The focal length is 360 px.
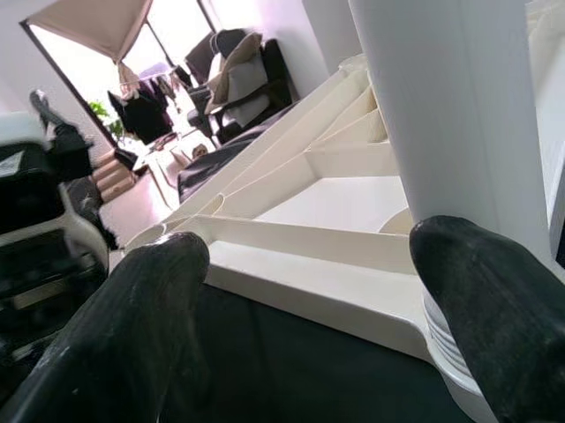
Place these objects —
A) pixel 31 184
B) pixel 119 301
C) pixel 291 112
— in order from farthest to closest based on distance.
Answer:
pixel 291 112, pixel 31 184, pixel 119 301

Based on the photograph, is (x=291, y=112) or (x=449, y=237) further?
(x=291, y=112)

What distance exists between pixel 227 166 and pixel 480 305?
330 millimetres

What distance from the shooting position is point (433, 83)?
3.20 inches

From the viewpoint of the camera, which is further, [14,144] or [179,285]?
[14,144]

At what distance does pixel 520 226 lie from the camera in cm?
9.6

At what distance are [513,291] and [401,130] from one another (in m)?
0.046

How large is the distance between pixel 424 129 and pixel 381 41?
0.077 feet

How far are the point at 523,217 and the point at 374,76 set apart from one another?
2.17 inches

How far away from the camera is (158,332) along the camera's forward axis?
69 mm

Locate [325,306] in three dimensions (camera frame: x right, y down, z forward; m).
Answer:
(0.022, 0.052, 0.186)

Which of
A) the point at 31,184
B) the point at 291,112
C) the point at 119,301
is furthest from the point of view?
the point at 291,112

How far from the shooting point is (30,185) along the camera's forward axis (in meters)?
0.163

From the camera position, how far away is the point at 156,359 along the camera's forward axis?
0.067m

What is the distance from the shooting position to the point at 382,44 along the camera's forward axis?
81 mm

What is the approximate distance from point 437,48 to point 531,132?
0.036 meters

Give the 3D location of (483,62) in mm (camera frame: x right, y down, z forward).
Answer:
(46, -33, 81)

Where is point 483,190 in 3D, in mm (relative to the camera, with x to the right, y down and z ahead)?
(52, -4, 92)

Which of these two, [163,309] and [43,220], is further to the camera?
[43,220]

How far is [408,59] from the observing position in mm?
80

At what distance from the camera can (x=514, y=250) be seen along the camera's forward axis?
0.070 meters

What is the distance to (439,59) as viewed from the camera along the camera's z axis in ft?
0.260
